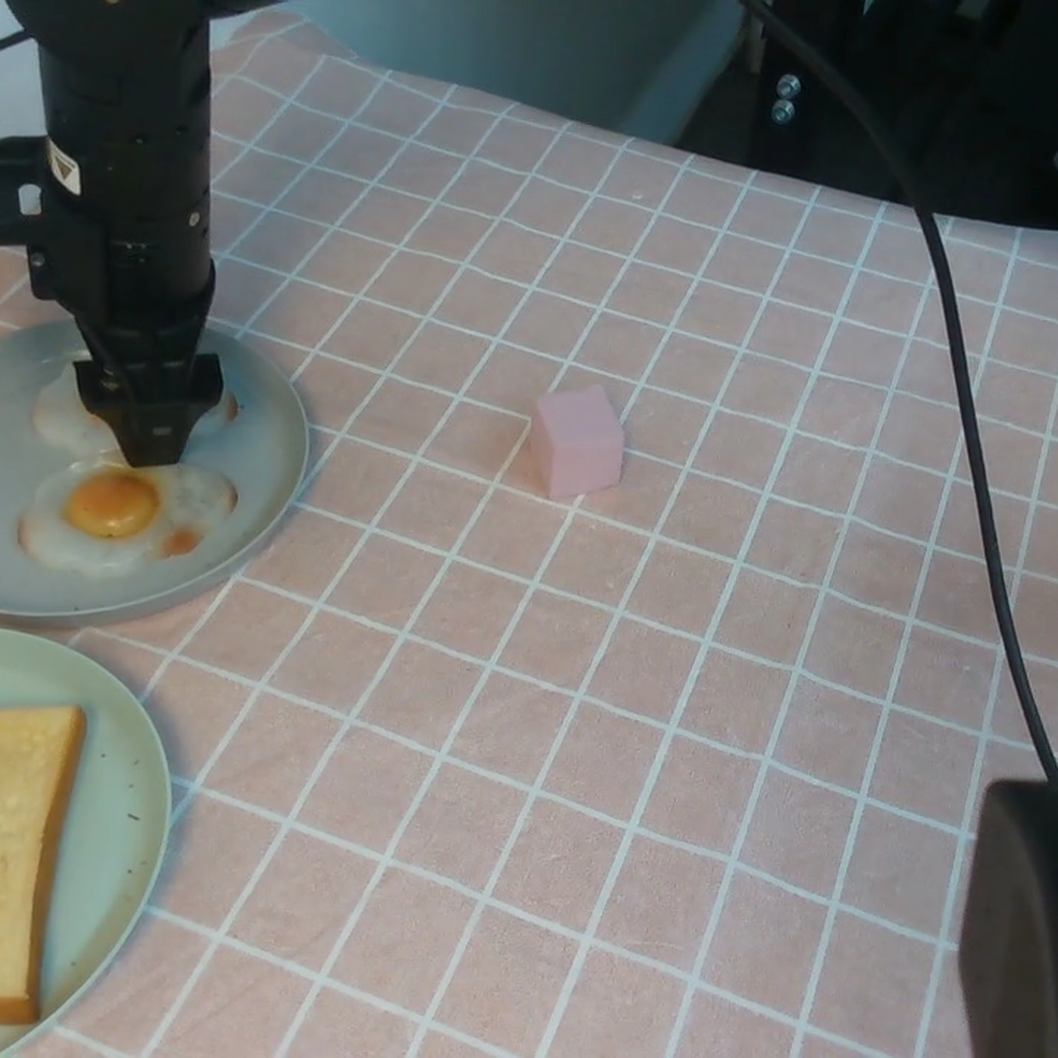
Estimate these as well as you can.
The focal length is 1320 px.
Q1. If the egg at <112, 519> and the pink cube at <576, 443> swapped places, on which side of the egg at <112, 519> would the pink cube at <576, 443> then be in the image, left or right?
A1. Left

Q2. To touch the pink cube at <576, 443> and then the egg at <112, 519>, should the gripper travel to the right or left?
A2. Left

